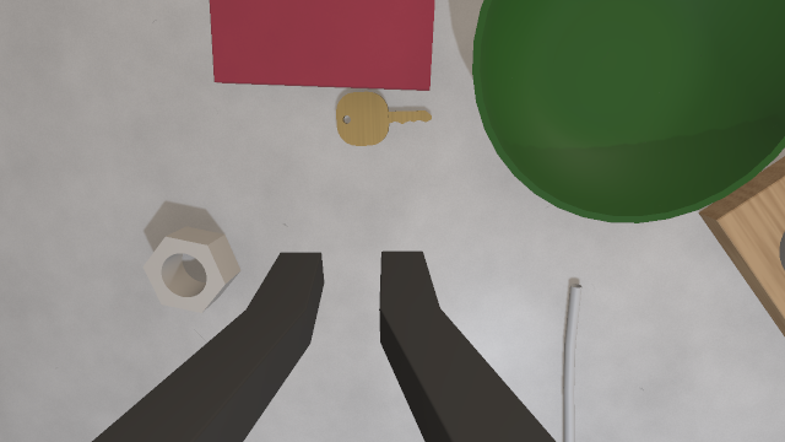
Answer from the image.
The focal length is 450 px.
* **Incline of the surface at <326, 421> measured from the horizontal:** 0 degrees
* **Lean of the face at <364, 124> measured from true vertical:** 90 degrees
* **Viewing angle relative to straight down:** 15 degrees
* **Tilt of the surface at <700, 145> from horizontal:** 49 degrees
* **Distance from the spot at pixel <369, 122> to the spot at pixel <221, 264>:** 107 mm
